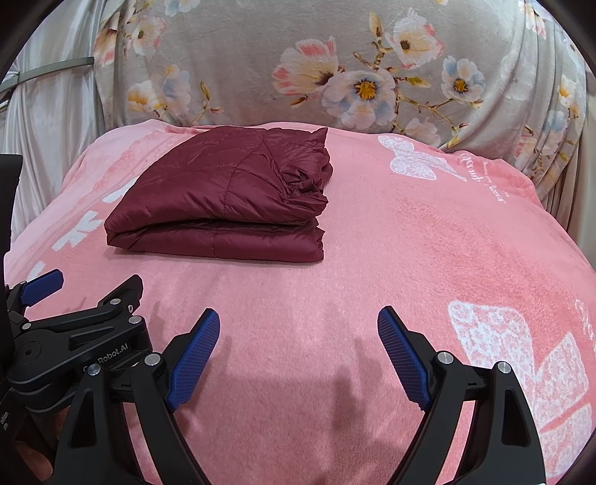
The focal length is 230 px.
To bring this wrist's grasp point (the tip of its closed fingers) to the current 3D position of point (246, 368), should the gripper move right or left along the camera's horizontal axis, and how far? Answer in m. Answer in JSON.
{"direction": "left", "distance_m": 0.035}

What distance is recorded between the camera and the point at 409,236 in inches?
9.80

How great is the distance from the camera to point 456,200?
341 millimetres

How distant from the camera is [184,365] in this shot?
6.9 cm

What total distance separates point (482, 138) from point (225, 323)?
828 mm

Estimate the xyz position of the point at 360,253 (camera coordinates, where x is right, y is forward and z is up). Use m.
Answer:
(0.060, 0.224, -0.003)

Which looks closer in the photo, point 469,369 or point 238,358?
point 469,369

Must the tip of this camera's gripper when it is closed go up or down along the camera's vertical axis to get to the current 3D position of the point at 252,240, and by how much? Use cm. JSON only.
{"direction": "up", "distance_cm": 4.5}

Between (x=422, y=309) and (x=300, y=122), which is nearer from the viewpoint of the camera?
(x=422, y=309)

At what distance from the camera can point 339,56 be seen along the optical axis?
43.8 cm

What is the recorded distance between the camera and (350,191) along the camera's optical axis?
1.121ft

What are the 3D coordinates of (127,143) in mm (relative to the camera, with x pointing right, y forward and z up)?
(-502, 480, 311)

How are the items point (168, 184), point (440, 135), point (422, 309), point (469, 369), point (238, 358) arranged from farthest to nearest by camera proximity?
point (440, 135), point (168, 184), point (422, 309), point (238, 358), point (469, 369)

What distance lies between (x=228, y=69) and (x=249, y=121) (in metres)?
0.18

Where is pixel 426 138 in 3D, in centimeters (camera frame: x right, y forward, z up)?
(40.1, 58.6, 35.2)

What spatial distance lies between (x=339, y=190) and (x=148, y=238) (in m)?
0.27

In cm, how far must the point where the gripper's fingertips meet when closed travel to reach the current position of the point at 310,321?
3.8

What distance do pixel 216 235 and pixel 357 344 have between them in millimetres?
149

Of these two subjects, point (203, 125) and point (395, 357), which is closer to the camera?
point (395, 357)

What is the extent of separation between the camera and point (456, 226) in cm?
27.2

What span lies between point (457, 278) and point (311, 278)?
0.15m

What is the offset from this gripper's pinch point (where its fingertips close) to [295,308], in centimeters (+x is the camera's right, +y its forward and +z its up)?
(-0.4, 4.3, -0.8)

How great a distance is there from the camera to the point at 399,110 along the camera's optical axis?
21.27 inches

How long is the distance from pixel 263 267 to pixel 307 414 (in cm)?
13.0

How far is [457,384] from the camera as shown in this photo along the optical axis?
5.2 centimetres

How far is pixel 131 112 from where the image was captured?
0.55 meters

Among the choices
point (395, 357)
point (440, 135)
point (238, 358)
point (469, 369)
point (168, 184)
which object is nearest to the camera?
point (469, 369)
